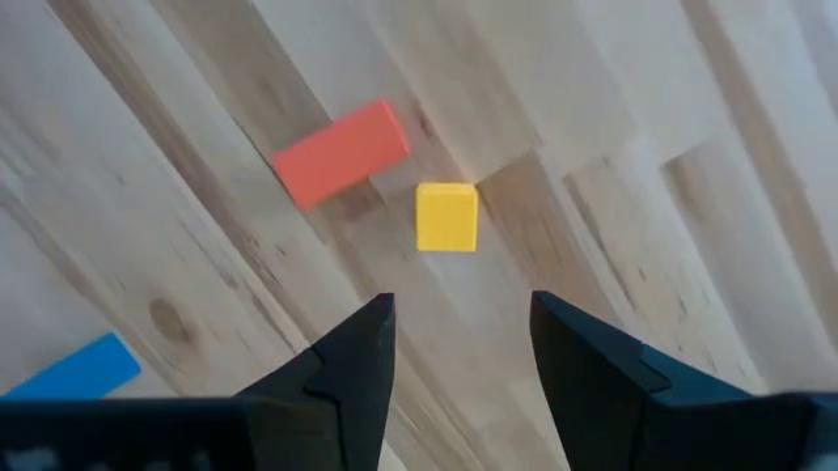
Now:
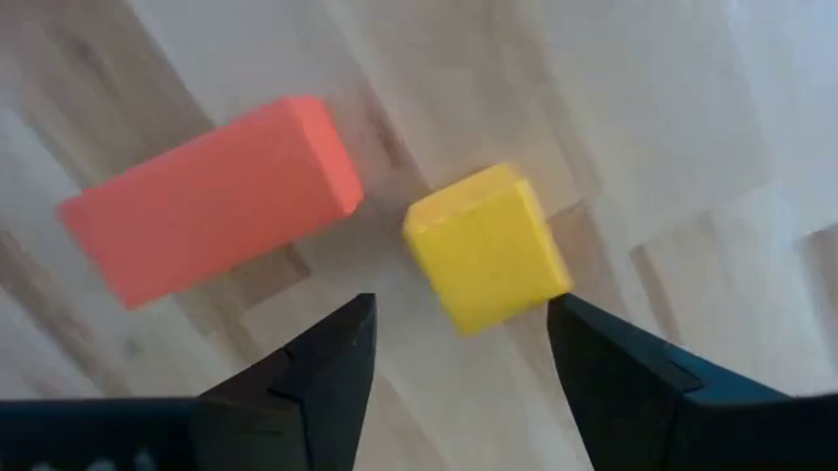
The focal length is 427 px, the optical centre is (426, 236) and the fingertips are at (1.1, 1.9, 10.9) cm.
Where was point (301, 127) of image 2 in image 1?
[388, 112]
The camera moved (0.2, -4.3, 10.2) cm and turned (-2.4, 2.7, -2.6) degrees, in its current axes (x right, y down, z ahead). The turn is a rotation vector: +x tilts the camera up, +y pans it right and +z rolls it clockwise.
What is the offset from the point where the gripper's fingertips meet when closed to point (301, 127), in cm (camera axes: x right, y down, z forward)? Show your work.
Same point in image 1: (388, 112)
Lens distortion: small
Corrected for the turn = (388, 112) rotated by (2.4, -2.7, 2.6) degrees = (373, 90)
Parallax in x = 373 - 301 = 72 px
Pixels from centre = 373 - 426 = -53 px
Depth = (focal length * move right - pixels from centre * move ahead) / parallax = (427 * 0.2 - (-53) * 10.2) / 72 = (85.4 - (-540.6)) / 72 = 626 / 72 = 8.7 cm
Right of the camera = (x - centre x) * depth / focal length = (301 - 426) * 8.7 / 427 = -2.5 cm
Down from the camera = (y - centre y) * depth / focal length = (127 - 236) * 8.7 / 427 = -2.2 cm
Offset = (right, down, depth) - fingertips = (-2.5, -2.2, 8.7) - (1.1, 1.9, 10.9) = (-3.6, -4.1, -2.2) cm
If I closed now, would that point be between the fingertips? no
